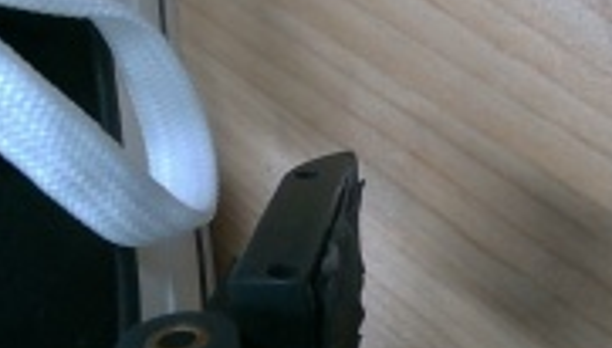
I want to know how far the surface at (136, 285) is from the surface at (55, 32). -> The distance is about 0.035 metres.
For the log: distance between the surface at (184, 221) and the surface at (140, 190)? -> approx 0.008 metres
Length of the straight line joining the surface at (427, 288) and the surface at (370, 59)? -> Straight line: 0.042 metres.
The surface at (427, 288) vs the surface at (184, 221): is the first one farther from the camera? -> Yes.
